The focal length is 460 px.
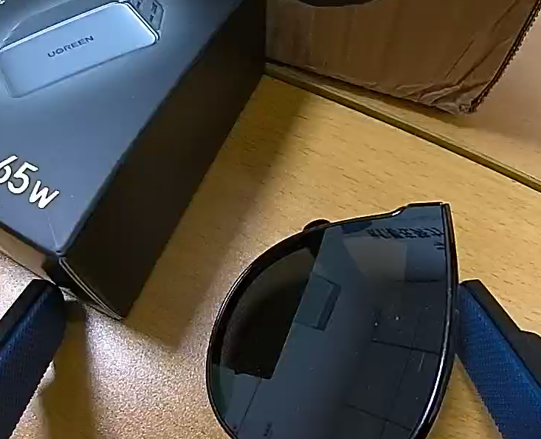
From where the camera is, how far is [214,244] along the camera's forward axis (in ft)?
0.429

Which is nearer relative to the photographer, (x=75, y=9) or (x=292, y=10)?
(x=75, y=9)

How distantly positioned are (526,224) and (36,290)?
0.144 metres

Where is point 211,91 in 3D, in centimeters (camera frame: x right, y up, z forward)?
(-1.6, 3.5, 12.0)

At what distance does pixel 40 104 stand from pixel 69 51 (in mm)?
19

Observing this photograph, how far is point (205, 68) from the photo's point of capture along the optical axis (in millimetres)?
111

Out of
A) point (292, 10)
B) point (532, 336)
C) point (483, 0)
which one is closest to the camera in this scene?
point (532, 336)

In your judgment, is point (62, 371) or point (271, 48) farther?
point (271, 48)

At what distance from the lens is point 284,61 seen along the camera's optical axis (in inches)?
6.14

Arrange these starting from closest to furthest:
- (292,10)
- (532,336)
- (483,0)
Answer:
(532,336), (483,0), (292,10)

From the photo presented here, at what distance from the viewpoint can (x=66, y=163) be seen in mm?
88

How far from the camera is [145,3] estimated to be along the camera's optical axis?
4.42 inches

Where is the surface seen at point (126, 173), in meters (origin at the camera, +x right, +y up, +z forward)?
(-0.030, 0.009, 0.092)

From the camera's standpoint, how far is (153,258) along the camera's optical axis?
0.124 meters

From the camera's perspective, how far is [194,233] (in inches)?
5.21

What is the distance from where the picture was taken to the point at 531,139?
0.143 metres

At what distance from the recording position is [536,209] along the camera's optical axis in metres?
0.132

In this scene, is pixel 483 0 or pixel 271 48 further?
pixel 271 48

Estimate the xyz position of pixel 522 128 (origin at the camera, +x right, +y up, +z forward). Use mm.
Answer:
(93, 30, 146)

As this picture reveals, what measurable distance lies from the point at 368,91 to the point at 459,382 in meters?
0.103

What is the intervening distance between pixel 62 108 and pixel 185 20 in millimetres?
40

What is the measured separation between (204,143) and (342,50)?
0.183ft

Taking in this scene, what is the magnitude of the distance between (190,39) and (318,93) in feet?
0.207
